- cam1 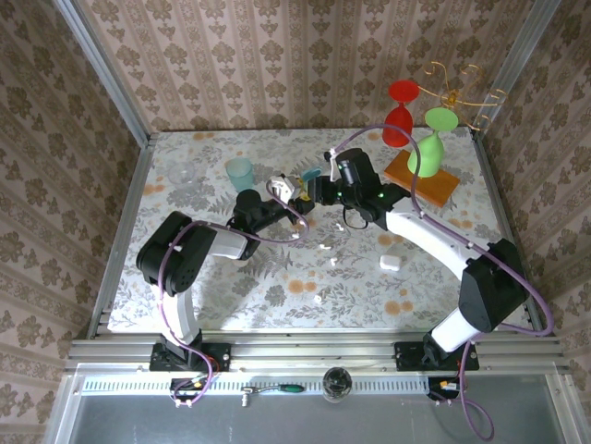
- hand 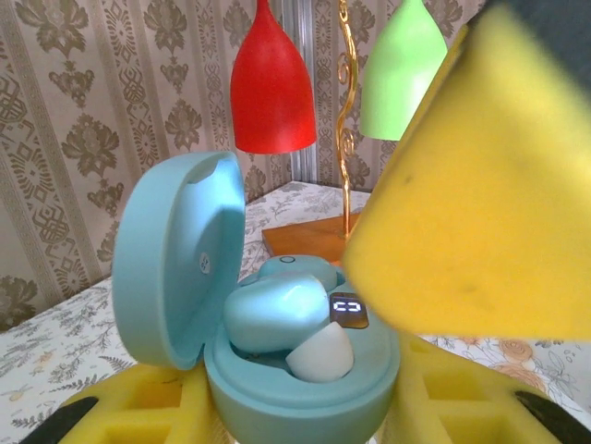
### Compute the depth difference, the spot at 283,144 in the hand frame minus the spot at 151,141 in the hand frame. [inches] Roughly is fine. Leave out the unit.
-6

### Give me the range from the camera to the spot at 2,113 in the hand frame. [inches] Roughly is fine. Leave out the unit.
14

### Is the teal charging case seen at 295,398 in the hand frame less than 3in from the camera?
yes

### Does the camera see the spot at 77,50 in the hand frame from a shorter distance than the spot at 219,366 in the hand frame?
no

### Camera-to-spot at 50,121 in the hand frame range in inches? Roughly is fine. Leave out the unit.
15

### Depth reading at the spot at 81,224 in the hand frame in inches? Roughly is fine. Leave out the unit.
17

